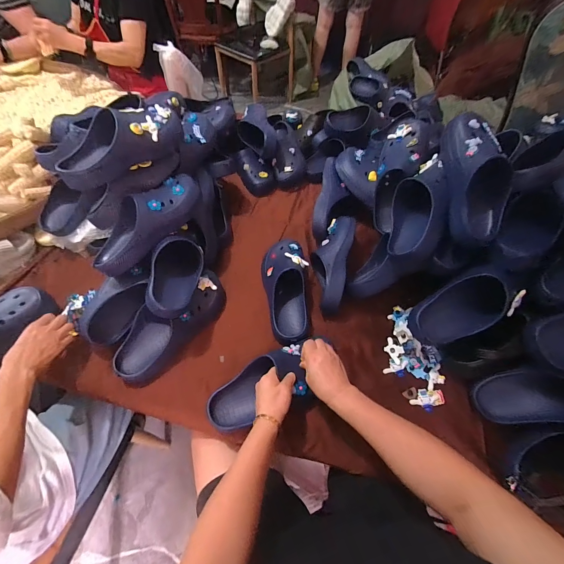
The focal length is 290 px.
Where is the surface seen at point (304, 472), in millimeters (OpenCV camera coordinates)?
(80, 663, 1003)

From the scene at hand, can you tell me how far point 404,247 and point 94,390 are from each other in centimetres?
71.0

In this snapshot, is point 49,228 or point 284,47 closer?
point 49,228

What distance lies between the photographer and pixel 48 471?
1.935 ft

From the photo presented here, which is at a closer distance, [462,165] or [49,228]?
[462,165]

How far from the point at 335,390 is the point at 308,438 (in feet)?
0.484

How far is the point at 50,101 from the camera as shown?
1.135 meters

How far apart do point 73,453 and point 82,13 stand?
160.4 centimetres

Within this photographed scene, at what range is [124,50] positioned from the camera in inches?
42.05

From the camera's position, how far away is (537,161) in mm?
650

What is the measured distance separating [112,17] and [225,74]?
1478 mm

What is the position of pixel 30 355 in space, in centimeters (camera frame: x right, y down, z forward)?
(-46.7, 13.7, 53.6)

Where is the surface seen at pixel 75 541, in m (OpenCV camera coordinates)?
(-0.457, 0.572, 0.637)

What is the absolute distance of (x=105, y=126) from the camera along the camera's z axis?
22.92 inches

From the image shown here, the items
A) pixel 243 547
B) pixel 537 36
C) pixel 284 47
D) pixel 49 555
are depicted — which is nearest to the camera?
pixel 243 547

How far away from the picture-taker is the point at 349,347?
66.8cm

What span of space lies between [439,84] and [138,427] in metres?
2.795

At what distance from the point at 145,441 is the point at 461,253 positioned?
3.970 feet

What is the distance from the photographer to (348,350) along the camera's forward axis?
2.179 feet

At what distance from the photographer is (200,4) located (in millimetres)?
2045

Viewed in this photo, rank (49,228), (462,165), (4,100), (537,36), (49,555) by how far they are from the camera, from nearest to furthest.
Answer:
(462,165)
(49,555)
(49,228)
(537,36)
(4,100)

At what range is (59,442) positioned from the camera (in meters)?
0.631

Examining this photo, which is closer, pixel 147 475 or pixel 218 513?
pixel 218 513
